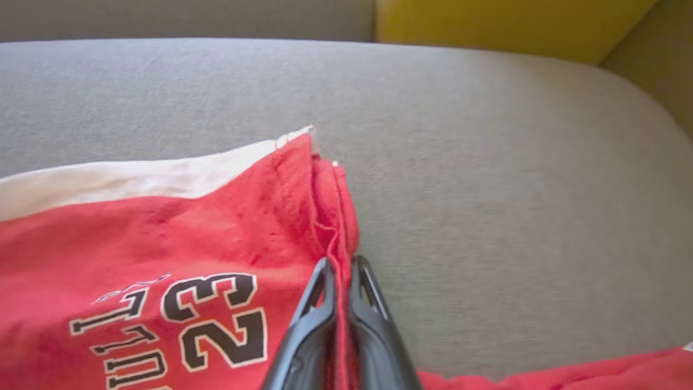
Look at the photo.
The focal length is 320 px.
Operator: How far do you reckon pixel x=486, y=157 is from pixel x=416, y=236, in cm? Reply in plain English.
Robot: The Euclidean distance from pixel x=486, y=157 to pixel x=416, y=236 measures 7.4 cm.
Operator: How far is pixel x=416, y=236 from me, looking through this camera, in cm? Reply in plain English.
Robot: In this image, the depth of pixel x=416, y=236 is roughly 17.1 cm.
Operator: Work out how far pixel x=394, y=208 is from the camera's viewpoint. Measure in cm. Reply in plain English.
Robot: Pixel x=394, y=208 lies at roughly 17.9 cm from the camera.
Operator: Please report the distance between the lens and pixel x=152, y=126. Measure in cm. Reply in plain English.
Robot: Pixel x=152, y=126 appears at a camera distance of 20.3 cm.
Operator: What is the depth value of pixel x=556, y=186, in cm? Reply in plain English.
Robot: The camera sees pixel x=556, y=186 at a depth of 19.8 cm.
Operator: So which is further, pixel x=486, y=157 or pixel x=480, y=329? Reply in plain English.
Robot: Looking at pixel x=486, y=157 and pixel x=480, y=329, the one further back is pixel x=486, y=157.
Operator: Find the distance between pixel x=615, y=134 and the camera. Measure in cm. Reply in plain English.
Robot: The depth of pixel x=615, y=134 is 23.0 cm.
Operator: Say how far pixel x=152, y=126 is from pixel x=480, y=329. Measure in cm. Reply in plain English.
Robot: Measured point to point, pixel x=152, y=126 and pixel x=480, y=329 are 21.9 cm apart.
